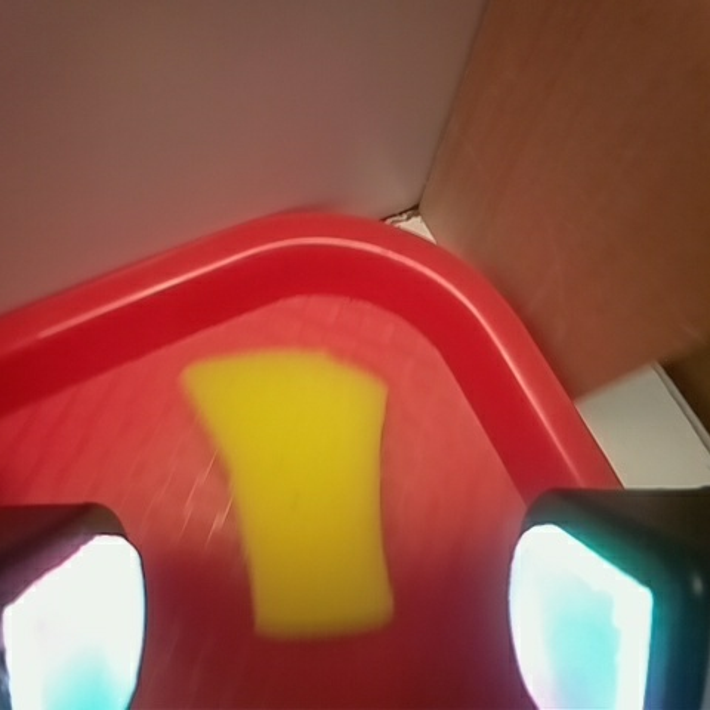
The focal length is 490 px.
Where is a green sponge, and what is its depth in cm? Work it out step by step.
Pixel: (295, 496)
Endpoints: (282, 351), (292, 637)
Apparent span = √((292 - 282)² + (637 - 351)²) = 286 px
Physical span ≈ 7.1 cm
Depth = focal length × physical span / apparent span = 490 × 7.1 / 286 = 12.2 cm
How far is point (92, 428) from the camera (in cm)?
12.7
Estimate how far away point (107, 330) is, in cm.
12.8
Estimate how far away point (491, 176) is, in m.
0.131
